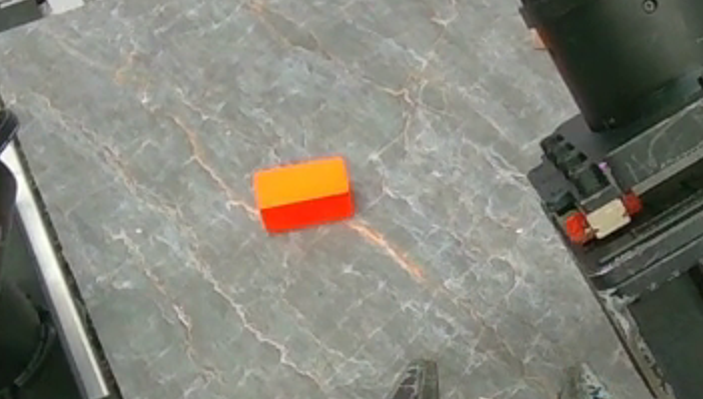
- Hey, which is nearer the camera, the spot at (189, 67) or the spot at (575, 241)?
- the spot at (575, 241)
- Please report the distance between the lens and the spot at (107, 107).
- 57.3 cm
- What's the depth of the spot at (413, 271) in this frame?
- 48.7 cm
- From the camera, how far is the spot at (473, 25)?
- 59.0 cm
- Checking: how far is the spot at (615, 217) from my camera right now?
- 20.2 cm
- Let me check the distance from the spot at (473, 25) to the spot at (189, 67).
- 18.6 cm
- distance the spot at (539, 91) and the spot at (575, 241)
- 34.9 cm
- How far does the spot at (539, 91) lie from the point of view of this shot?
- 55.4 cm
